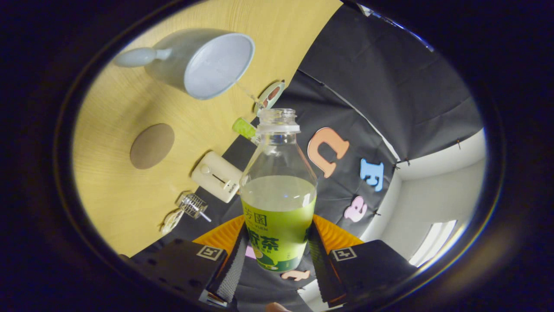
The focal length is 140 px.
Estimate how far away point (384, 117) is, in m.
0.851
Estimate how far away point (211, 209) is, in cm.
64.8
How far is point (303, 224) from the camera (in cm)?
9.6
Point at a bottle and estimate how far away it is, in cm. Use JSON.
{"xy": [278, 180], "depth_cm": 8.9}
